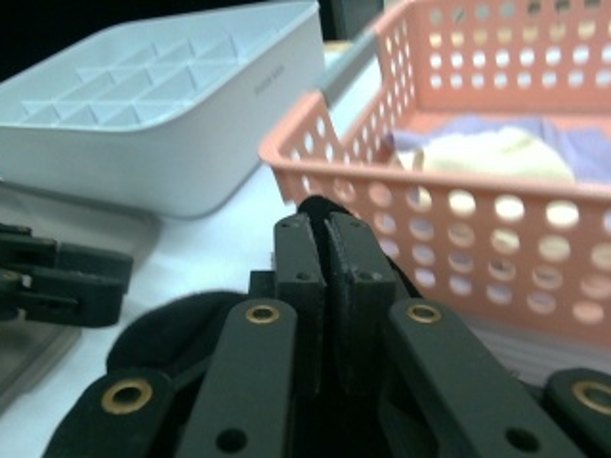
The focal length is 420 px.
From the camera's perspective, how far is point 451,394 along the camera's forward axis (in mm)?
53

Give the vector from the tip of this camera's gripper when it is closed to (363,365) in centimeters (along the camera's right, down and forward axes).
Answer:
(0.8, 1.9, -3.3)

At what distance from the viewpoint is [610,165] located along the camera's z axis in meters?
0.236

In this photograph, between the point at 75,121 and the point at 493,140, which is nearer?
the point at 493,140

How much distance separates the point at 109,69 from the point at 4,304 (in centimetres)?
37.2

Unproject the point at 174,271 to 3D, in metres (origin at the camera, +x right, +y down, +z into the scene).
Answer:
(-0.083, 0.027, 0.260)

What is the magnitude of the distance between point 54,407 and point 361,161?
0.216 m

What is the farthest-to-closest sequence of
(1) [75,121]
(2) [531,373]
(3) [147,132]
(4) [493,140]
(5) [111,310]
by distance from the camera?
1. (1) [75,121]
2. (3) [147,132]
3. (4) [493,140]
4. (5) [111,310]
5. (2) [531,373]

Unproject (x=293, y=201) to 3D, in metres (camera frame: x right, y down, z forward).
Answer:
(-0.006, -0.013, 0.188)

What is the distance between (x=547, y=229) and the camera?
0.139m

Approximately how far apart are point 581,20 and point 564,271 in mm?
197

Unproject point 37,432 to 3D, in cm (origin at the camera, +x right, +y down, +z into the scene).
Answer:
(-13.1, 9.9, 19.4)

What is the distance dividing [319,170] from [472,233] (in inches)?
2.41

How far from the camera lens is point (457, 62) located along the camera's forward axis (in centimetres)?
30.7

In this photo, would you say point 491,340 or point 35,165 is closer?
point 491,340

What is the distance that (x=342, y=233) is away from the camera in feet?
0.311

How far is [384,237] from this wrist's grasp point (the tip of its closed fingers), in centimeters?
7.3

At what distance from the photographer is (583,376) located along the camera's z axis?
0.059 meters

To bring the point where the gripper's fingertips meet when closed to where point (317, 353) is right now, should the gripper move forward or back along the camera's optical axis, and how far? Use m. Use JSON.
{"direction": "back", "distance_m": 0.033}

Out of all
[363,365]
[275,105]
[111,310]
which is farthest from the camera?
[275,105]

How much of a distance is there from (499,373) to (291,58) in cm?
32.3

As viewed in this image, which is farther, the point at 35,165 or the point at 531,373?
the point at 35,165

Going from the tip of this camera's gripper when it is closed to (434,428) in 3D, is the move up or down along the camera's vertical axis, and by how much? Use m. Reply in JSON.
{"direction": "down", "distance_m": 0.019}

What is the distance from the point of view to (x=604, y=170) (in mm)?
234

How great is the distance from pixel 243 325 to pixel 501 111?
0.307 metres

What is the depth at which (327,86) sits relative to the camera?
218mm

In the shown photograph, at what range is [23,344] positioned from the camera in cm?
23.7
